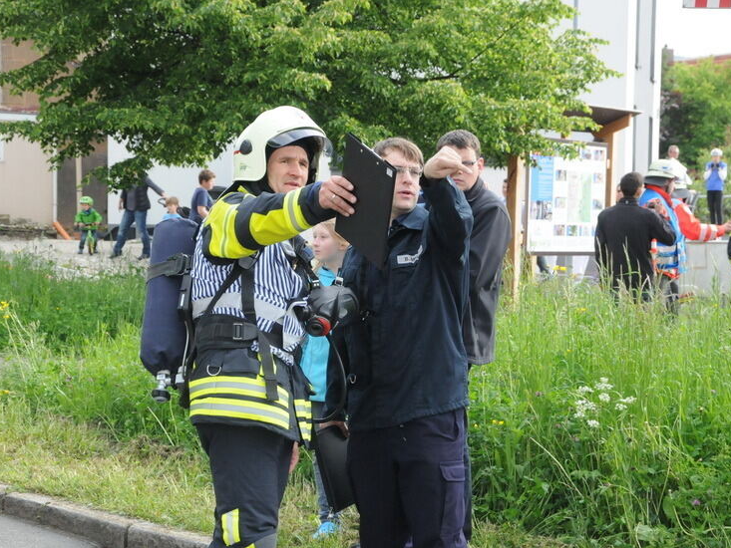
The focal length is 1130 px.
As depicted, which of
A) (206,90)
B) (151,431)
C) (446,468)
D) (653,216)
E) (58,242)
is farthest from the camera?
(58,242)

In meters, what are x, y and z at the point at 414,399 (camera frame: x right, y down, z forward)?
(0.17, 0.44, 4.00)

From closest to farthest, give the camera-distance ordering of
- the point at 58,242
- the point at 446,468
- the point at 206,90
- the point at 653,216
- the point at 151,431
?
the point at 446,468 → the point at 151,431 → the point at 653,216 → the point at 206,90 → the point at 58,242

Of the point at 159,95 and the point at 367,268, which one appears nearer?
the point at 367,268

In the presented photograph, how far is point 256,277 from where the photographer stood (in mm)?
3672

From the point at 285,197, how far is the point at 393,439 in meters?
1.11

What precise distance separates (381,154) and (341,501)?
1374mm

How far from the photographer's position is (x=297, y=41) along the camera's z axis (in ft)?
38.1

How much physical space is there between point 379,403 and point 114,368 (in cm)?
449

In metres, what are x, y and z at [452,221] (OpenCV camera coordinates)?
(0.30, -0.18, 3.86)

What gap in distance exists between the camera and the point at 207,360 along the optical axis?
3662 millimetres

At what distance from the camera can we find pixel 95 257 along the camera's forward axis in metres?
18.9

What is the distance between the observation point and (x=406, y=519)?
4125 mm

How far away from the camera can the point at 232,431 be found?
3.62 metres

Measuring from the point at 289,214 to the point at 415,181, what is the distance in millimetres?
984

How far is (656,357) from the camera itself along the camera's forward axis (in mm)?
6095

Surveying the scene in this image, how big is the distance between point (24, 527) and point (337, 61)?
7.64 meters

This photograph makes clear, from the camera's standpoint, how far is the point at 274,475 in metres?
3.66

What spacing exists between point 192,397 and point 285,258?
0.55m

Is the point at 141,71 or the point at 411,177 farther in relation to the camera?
the point at 141,71

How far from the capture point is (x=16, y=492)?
660cm

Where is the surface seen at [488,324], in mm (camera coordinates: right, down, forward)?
(546, 224, 5046)

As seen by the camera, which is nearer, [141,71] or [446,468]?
[446,468]
